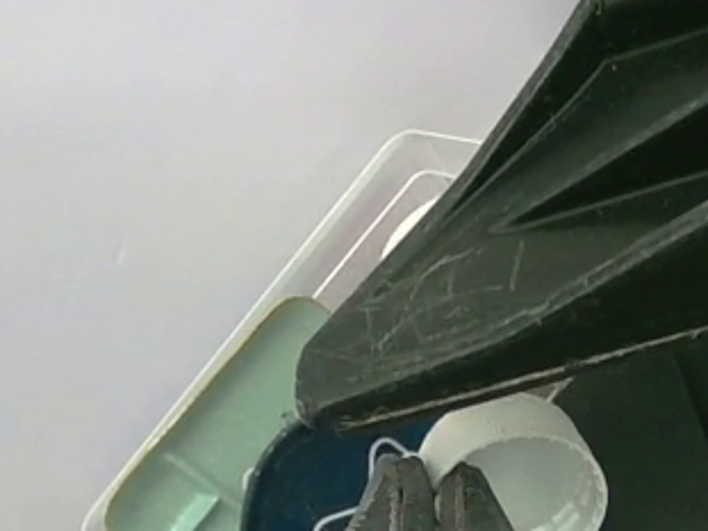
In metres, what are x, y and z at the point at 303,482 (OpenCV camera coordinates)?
(-0.030, 0.130, 0.533)

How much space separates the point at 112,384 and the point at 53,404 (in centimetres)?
4.3

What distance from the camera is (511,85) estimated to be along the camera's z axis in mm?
838

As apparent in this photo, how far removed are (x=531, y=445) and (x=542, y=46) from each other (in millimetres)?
764

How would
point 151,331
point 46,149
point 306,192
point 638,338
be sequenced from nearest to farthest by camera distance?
point 638,338 → point 46,149 → point 151,331 → point 306,192

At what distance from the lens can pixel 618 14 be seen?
0.465ft

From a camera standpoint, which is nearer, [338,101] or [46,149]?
[46,149]

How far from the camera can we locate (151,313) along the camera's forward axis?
2.230 feet

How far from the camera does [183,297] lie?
69.1cm

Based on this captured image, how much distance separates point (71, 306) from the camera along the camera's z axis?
0.65 metres

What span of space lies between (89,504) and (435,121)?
0.42 meters

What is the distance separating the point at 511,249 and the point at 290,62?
24.00 inches

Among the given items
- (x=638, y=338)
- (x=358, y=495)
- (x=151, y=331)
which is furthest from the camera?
(x=151, y=331)

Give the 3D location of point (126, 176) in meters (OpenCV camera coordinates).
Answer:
(-0.156, -0.060, 0.651)

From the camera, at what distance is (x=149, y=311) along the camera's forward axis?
0.68 meters

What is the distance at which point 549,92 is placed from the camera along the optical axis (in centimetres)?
14.0

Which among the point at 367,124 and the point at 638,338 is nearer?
the point at 638,338

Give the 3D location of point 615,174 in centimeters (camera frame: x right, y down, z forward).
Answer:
(3.5, -1.2, 11.8)

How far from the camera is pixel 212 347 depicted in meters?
0.71

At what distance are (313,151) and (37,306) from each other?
239 millimetres

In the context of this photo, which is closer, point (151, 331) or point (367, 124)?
point (151, 331)

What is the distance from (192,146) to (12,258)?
0.15 metres

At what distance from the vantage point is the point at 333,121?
2.419ft
